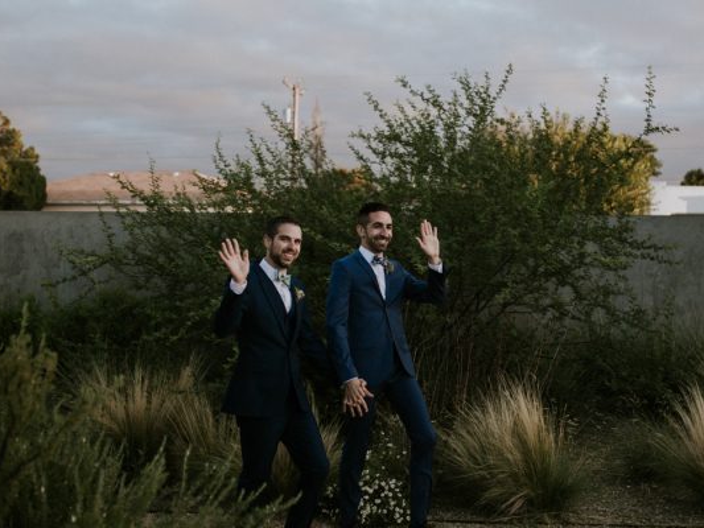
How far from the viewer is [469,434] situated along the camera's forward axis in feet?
23.0

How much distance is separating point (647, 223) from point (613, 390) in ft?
9.82

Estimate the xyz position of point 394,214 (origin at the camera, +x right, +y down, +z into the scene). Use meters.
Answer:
(0.36, -0.43, 8.51)

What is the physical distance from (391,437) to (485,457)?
78 cm

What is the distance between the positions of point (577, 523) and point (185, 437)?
2.76 metres

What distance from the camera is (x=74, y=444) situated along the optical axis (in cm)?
343

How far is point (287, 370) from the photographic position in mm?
5024

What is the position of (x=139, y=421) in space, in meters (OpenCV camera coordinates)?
(-1.53, 1.14, 7.17)

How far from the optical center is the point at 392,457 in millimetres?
6704

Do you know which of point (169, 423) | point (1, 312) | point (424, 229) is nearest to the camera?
point (424, 229)

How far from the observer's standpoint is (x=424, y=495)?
17.8ft

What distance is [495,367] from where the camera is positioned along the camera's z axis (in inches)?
322

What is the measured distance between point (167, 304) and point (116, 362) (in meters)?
0.82

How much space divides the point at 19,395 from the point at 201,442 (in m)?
4.18

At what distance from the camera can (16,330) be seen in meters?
10.7

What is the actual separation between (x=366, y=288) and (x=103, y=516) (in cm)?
275

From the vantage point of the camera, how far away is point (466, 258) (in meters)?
8.28

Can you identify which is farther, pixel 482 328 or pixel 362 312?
pixel 482 328

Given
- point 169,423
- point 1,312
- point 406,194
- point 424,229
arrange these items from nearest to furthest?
point 424,229, point 169,423, point 406,194, point 1,312

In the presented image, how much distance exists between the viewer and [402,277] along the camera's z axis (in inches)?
229

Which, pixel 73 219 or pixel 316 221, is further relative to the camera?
pixel 73 219

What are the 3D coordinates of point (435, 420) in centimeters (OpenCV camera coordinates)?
(63, 119, 755)
